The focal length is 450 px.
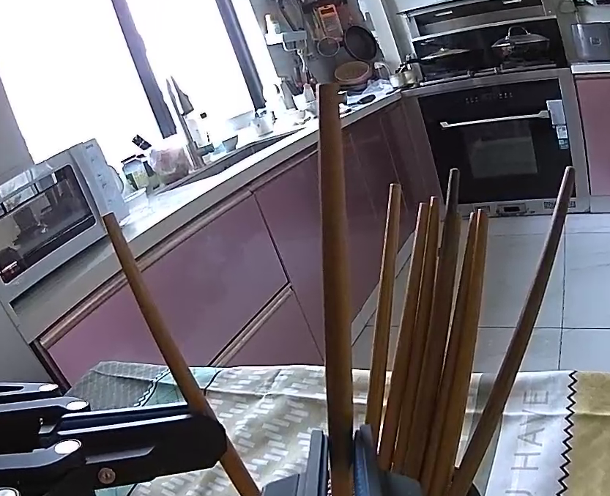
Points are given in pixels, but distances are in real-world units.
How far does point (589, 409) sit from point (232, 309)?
1000 millimetres

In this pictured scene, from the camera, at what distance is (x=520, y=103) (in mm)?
2026

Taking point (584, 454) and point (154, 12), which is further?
point (154, 12)

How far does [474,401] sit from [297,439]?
0.482 ft

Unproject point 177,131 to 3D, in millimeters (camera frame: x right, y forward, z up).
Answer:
(-537, 1820, 507)

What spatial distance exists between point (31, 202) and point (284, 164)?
0.787m

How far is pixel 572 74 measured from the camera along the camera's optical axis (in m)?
1.805

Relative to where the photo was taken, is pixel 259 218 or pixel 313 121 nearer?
pixel 259 218

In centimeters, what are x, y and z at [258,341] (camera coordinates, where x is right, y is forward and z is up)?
(-13.3, 123.9, -25.8)

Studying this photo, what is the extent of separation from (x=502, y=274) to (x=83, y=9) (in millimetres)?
2150

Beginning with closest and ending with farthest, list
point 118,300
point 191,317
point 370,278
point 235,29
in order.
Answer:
point 118,300
point 191,317
point 370,278
point 235,29

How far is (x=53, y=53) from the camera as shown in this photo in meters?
1.435

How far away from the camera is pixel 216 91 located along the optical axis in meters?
2.274

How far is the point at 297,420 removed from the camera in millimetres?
362

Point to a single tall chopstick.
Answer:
(334, 267)

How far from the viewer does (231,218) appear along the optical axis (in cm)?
120.8

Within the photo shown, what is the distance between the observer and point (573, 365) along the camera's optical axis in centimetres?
120.6

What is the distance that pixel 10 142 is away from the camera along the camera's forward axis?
119.6cm
